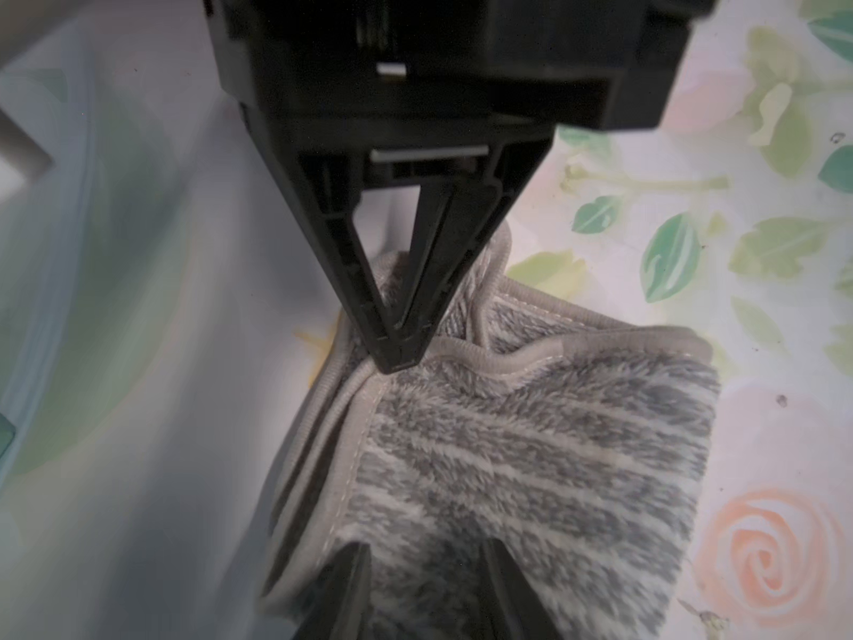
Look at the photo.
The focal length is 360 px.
<question>Distance from the end of the fingers to the grey cloth near (537, 441), please. In m, please.</question>
<answer>About 0.040 m straight-line.</answer>
